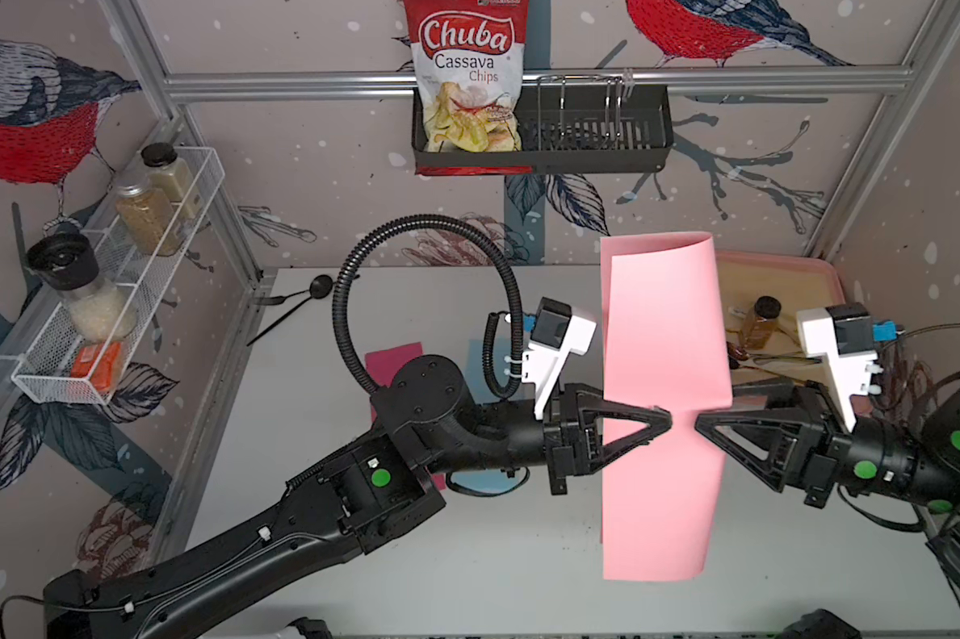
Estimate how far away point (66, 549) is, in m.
0.773
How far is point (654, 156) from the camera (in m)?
0.940
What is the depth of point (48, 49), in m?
0.739
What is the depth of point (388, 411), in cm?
43.2
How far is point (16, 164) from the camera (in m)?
0.706
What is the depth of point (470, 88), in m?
0.852
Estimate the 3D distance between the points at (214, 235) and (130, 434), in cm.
43.2
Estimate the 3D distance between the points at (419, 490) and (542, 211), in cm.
82.0
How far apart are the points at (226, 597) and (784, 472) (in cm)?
42.3
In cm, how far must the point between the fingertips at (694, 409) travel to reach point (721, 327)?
7.9
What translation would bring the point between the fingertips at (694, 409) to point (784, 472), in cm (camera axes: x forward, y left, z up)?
-4.9, -5.2, -4.0
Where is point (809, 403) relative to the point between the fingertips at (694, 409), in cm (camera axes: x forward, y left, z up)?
-3.5, -7.8, 1.0
